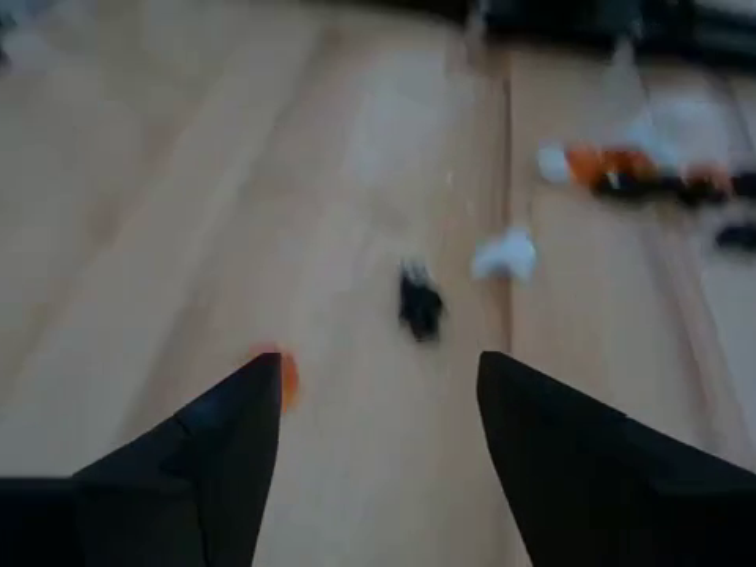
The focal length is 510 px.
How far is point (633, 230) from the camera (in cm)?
26.5
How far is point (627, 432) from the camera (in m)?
0.069
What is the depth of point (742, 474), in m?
0.060
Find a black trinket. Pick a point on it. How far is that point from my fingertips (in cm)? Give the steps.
Where the fingertips would meet: at (379, 372), depth: about 10.9 cm
Black trinket: at (418, 300), depth: about 21.6 cm
Forward = object depth - fingertip depth = 21.6 - 10.9 = 10.7 cm
Right of the fingertips: about 2.7 cm
Down from the fingertips: about -1.2 cm
Total distance = sqrt(forward^2 + right^2 + down^2) = sqrt(10.7^2 + 2.7^2 + (-1.2)^2) = 11.1 cm
